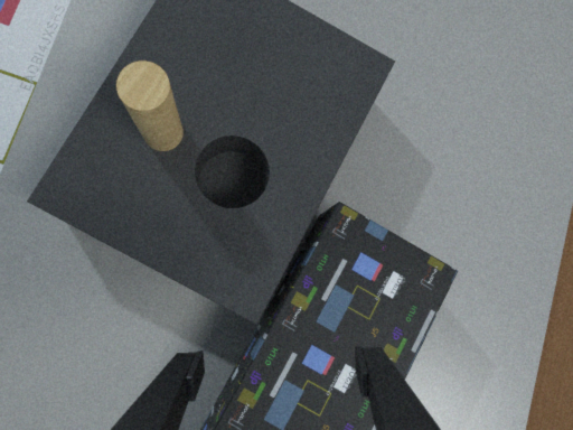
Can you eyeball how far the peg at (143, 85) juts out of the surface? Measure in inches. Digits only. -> 2.7
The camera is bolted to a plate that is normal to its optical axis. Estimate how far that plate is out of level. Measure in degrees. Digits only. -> 10
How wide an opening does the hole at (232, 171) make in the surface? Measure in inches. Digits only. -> 1.7
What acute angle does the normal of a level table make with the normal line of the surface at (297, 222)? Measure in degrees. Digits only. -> 0
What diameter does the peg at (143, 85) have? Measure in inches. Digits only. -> 0.9
